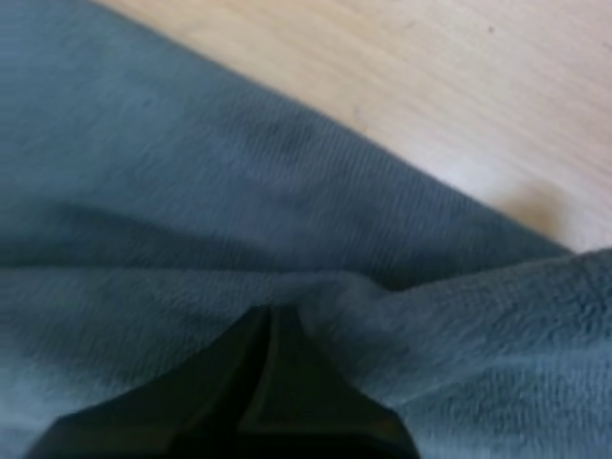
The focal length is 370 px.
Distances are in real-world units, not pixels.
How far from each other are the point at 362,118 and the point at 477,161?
45 mm

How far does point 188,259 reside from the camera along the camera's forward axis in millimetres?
137

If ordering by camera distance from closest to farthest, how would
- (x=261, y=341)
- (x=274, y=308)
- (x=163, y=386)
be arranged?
(x=163, y=386)
(x=261, y=341)
(x=274, y=308)

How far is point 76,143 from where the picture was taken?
13.7 centimetres

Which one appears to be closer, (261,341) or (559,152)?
(261,341)

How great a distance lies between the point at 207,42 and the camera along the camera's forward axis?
137 millimetres

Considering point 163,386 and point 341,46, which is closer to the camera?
point 163,386

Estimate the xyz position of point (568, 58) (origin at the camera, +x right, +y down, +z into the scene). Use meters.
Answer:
(0.090, -0.060, 0.130)

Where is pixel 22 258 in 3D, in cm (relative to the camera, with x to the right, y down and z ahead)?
(-10.9, 1.2, 13.8)

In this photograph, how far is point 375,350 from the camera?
4.59 inches

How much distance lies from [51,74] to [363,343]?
0.15 metres

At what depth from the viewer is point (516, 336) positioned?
0.11m

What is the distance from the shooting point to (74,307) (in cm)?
12.9

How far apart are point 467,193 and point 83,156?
0.14 m

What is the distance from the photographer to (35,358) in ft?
0.42

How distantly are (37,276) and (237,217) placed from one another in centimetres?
7.4

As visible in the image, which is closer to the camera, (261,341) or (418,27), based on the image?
(261,341)

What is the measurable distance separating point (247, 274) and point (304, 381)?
2.53 inches

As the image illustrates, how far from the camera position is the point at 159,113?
0.448ft

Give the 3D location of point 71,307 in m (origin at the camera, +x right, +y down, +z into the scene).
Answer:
(-0.085, 0.028, 0.129)

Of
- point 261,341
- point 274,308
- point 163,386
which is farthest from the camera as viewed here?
point 274,308

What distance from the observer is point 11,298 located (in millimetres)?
130

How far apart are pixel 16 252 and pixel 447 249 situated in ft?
0.52
